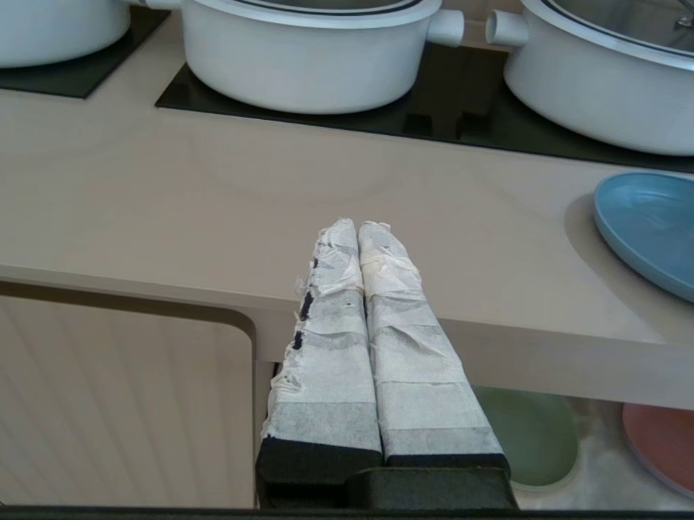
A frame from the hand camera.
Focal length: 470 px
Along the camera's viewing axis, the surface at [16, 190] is 36.8 centimetres out.
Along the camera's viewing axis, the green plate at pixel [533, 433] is 72.4 centimetres out.
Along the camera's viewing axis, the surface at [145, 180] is 40.1 centimetres out.
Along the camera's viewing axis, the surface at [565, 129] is 58.4 centimetres out.
